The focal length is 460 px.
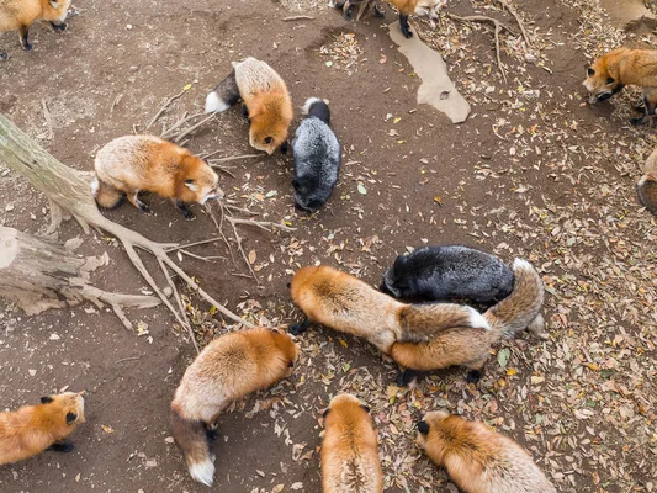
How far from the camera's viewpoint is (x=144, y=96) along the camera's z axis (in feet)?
24.2

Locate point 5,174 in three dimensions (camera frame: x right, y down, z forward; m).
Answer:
(-4.63, -1.03, 6.50)

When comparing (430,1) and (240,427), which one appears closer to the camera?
(240,427)

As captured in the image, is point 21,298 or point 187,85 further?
point 187,85

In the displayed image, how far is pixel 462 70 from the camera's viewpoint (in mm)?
8580

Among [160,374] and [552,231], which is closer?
[160,374]

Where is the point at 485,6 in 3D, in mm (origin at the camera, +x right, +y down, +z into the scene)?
(3168, -4858, 9501)

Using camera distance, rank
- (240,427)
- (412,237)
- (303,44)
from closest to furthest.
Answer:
(240,427) → (412,237) → (303,44)

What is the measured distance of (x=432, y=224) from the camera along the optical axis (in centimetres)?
691

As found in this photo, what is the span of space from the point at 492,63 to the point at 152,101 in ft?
20.1

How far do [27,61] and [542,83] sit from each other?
9.07 m

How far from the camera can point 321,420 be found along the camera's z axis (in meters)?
5.31

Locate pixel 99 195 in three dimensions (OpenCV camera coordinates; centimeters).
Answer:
(-299, -67, 596)

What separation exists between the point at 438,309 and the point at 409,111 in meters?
3.89

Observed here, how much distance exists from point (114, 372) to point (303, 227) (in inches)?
120

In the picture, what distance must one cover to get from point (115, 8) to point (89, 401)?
7.11 meters

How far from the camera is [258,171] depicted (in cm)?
700

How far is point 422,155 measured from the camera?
7.50 metres

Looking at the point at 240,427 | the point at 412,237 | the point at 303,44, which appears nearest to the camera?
the point at 240,427

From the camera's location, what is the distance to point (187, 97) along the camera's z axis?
7.43 metres

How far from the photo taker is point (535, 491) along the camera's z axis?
4647 millimetres

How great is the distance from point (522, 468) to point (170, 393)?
3.84 metres

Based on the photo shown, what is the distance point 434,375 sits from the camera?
5.79 meters
